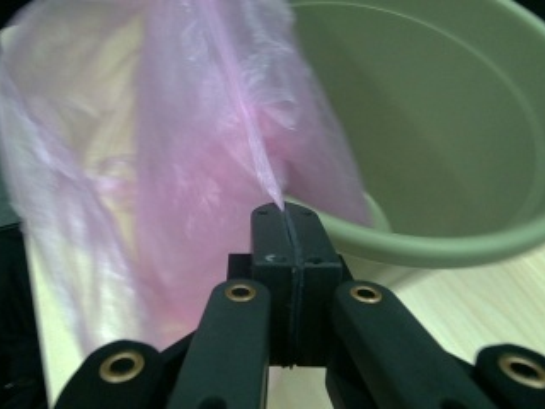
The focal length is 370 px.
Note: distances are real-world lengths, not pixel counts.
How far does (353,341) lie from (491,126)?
0.233 metres

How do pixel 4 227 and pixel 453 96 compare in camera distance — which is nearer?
pixel 453 96

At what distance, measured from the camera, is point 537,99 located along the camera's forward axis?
222mm

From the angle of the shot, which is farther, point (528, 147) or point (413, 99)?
point (413, 99)

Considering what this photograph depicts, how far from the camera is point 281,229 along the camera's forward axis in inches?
3.66

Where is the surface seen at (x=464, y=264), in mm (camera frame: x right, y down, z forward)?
(70, 22, 141)

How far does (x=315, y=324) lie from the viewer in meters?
0.080

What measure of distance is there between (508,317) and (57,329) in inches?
15.06

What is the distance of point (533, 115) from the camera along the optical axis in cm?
22.2

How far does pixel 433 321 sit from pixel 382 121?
0.177m

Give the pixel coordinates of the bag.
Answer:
[164,171]

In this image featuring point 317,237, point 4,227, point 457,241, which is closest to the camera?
point 317,237

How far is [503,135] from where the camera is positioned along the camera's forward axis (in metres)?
0.239

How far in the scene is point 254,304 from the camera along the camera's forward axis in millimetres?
67

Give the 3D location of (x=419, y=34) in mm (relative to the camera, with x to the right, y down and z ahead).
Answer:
(103, -119, 267)

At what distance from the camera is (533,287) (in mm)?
360

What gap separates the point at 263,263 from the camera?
0.077 m

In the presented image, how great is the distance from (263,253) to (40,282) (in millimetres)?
295

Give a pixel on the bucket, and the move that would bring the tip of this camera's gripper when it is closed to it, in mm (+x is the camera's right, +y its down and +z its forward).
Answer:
[481,239], offset (76, 6, 29)
